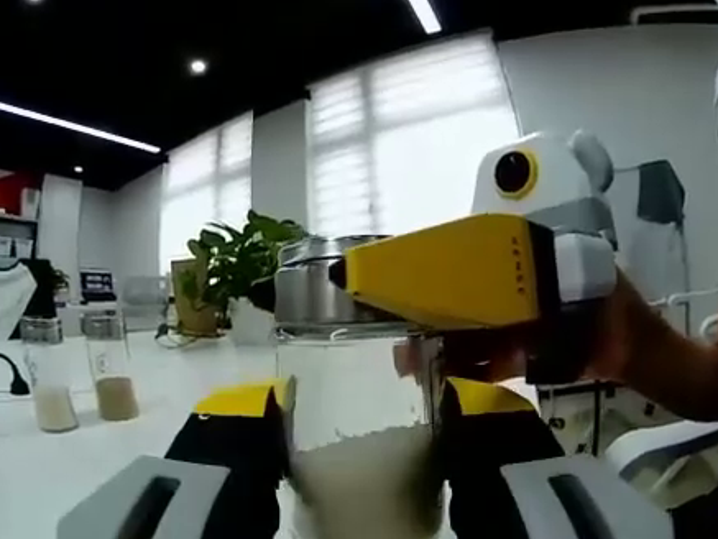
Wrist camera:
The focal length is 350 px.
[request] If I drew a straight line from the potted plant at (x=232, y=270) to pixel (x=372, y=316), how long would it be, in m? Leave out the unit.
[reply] 0.87
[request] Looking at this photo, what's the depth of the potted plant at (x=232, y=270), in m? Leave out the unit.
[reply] 0.88
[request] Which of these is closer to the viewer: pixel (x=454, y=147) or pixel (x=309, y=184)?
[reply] pixel (x=454, y=147)
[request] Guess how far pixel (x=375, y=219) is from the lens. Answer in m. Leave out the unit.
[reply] 2.59
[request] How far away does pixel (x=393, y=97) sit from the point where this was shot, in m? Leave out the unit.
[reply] 2.50
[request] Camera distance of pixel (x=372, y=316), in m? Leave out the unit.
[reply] 0.08
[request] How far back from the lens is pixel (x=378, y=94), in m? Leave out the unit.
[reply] 2.56
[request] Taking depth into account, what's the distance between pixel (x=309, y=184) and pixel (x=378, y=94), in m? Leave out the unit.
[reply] 0.96
